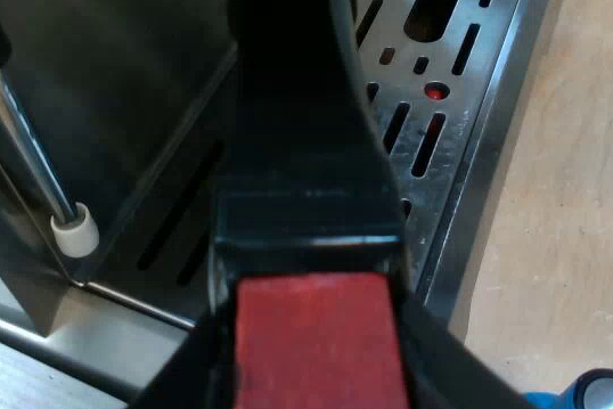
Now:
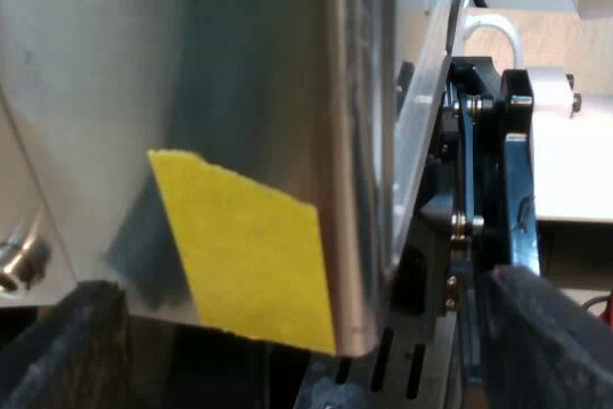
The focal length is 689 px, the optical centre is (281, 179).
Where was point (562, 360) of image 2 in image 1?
on the gripper
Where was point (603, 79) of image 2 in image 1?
out of view
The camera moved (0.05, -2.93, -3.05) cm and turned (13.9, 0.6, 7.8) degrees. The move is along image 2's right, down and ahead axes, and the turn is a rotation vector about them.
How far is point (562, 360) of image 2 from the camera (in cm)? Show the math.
Match in image 1: it moves with the camera, so can't triangulate
Depth by eye ≈ 7.8 cm
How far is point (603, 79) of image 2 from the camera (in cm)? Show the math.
Match in image 1: out of view, so can't triangulate
Depth by eye ≈ 56.4 cm
